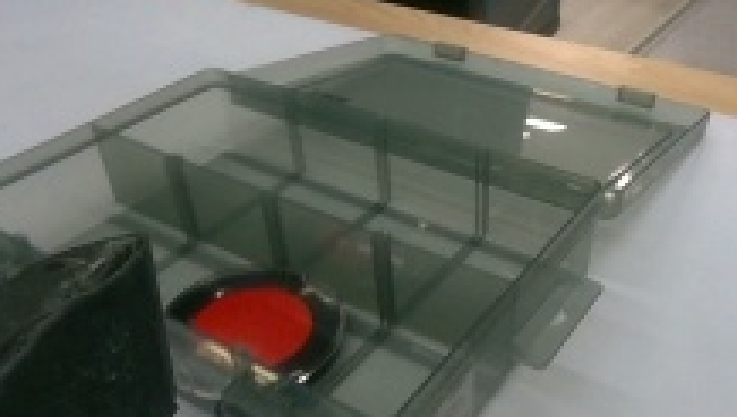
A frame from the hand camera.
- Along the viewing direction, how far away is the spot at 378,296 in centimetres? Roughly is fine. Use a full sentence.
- In camera coordinates, the spot at 378,296 has a depth of 25 cm.
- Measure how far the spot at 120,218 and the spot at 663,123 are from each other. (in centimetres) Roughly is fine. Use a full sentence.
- As the crow flies, the spot at 120,218 to the spot at 663,123 is 26 cm.
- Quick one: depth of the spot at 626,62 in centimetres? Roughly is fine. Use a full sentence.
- The distance from the camera to the spot at 626,62 comes out to 49 cm.
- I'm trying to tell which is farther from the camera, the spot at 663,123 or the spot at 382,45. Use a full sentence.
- Between the spot at 663,123 and the spot at 382,45, the greater distance from the camera belongs to the spot at 382,45.
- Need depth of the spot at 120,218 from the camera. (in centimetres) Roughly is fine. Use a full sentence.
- The spot at 120,218 lies at roughly 33 cm from the camera.
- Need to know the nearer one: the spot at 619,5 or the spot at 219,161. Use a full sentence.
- For the spot at 619,5 versus the spot at 219,161, closer to the camera is the spot at 219,161.
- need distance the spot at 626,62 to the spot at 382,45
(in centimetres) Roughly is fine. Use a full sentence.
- The actual distance between the spot at 626,62 and the spot at 382,45 is close to 17 cm.
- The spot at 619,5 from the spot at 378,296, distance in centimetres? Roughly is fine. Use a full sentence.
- distance from the spot at 619,5 to the spot at 378,296 is roughly 272 cm
